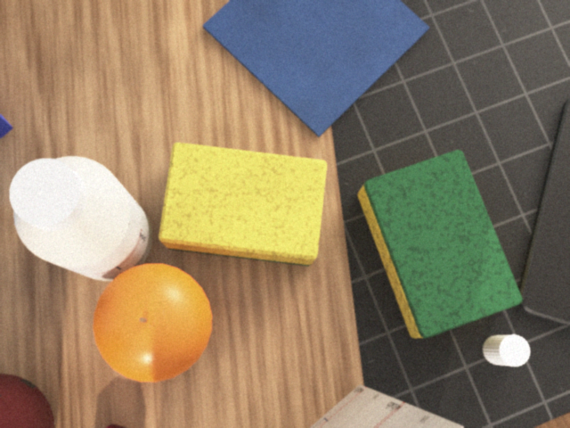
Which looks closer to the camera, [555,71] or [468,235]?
[468,235]

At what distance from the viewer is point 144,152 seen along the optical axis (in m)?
0.434

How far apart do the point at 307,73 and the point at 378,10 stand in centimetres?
6.6

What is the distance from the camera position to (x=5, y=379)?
37.6 centimetres

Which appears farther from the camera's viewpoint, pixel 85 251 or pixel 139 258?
pixel 139 258

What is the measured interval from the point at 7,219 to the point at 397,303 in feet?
0.818

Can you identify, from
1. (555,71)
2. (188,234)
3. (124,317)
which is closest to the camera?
(124,317)

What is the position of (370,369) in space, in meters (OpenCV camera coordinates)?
(0.052, 0.096, 0.417)

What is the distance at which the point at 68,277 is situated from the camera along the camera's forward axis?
0.417 metres

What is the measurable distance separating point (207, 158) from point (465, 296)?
17.1 centimetres

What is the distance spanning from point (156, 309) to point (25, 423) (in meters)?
0.088

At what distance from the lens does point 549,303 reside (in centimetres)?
42.1

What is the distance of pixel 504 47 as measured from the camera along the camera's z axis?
0.460 metres

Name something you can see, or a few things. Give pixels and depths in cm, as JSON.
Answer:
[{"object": "bottle", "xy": [79, 218], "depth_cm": 30.9}, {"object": "cap", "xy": [506, 349], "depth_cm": 39.3}, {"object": "sponge", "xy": [438, 245], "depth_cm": 40.1}]

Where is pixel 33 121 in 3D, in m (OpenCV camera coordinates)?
(-0.161, -0.059, 0.435)

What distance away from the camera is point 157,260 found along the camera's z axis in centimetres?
42.2

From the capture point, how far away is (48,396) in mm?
404

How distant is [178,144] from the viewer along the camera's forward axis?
399 mm
